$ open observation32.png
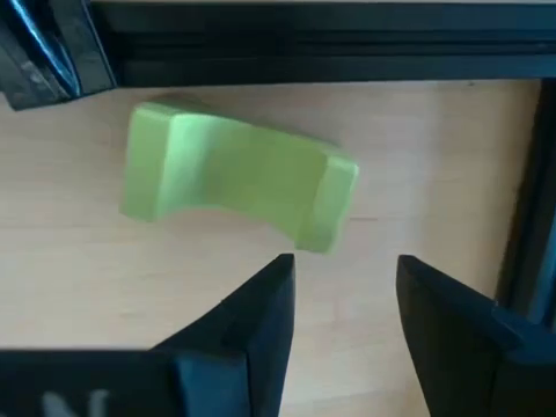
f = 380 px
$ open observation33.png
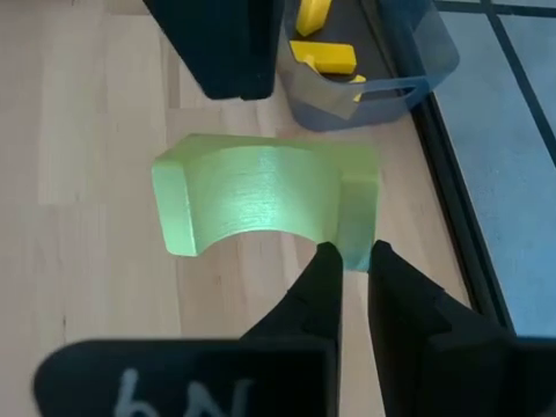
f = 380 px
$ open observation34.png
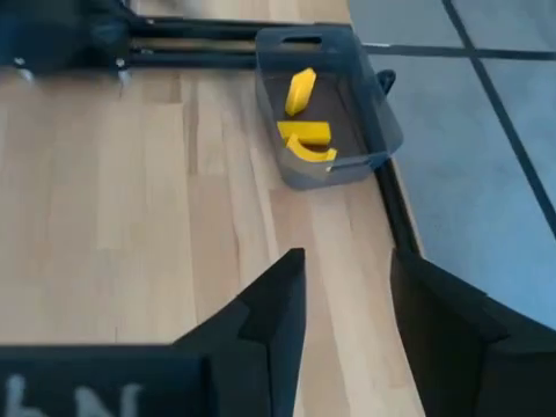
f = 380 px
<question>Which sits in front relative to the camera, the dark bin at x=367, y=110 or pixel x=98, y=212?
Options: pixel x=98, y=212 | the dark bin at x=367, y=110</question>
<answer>pixel x=98, y=212</answer>
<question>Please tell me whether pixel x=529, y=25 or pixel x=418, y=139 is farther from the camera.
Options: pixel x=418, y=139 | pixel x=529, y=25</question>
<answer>pixel x=529, y=25</answer>
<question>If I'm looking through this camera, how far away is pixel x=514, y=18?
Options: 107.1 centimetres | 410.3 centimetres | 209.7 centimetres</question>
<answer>209.7 centimetres</answer>
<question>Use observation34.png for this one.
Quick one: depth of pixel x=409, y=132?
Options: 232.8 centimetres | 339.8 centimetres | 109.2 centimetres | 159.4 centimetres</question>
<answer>159.4 centimetres</answer>
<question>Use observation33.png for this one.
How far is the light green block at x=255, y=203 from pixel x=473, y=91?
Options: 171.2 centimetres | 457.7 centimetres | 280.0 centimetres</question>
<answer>171.2 centimetres</answer>
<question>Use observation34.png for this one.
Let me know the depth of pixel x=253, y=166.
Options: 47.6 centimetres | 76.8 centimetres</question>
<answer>47.6 centimetres</answer>
